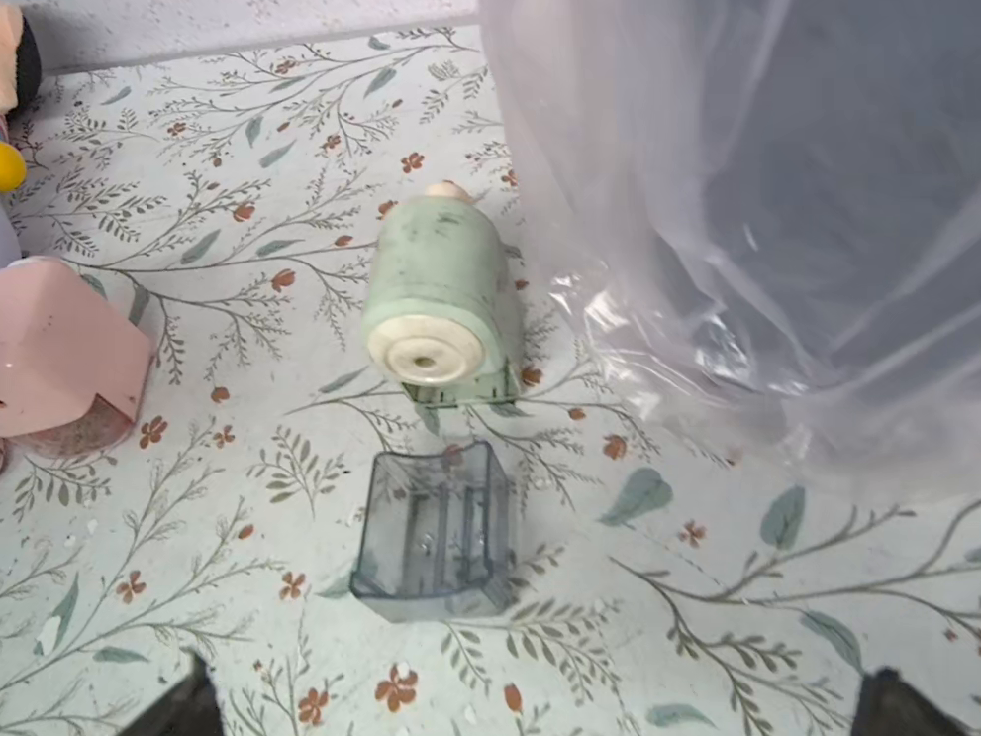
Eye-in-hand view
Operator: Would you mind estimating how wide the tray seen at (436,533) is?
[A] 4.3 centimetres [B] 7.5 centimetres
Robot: B
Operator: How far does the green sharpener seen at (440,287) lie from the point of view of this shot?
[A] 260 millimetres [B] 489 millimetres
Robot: A
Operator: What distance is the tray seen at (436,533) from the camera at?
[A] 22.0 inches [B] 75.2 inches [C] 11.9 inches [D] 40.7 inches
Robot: C
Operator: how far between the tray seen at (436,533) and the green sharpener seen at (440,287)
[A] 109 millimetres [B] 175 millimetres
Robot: A
